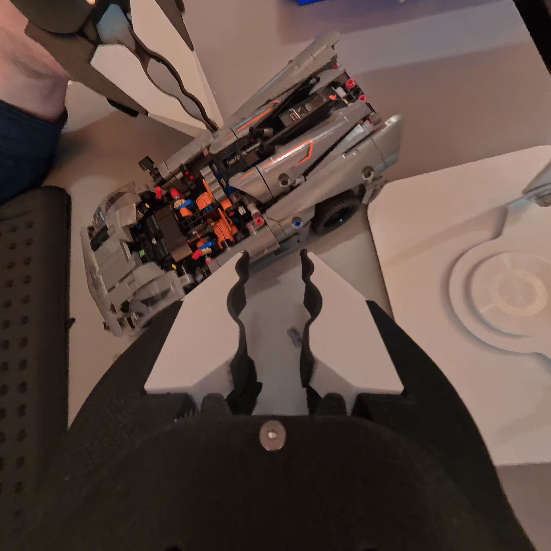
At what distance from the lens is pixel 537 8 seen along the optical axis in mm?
214

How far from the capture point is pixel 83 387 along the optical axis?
0.233m

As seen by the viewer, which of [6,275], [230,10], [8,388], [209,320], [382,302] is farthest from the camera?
[230,10]

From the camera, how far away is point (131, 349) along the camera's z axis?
0.073 metres

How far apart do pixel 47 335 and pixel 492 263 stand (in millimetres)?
406

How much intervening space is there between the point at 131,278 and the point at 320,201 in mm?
162

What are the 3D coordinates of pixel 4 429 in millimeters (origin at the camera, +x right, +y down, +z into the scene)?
(-256, 146, 218)

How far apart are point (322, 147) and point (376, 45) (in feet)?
0.600

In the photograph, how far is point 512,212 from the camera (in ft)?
0.593

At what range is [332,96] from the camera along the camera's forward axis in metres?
0.162

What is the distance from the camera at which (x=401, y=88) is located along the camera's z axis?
22.4cm

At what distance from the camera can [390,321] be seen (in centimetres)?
8.4

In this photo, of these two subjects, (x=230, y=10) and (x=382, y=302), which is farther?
(x=230, y=10)

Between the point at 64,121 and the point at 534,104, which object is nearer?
the point at 534,104

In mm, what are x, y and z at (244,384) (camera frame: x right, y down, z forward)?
(-27, 96, 203)

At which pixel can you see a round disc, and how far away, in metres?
(506, 298), 0.169 metres

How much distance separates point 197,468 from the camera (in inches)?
1.75

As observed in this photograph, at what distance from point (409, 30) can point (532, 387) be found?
13.27 inches
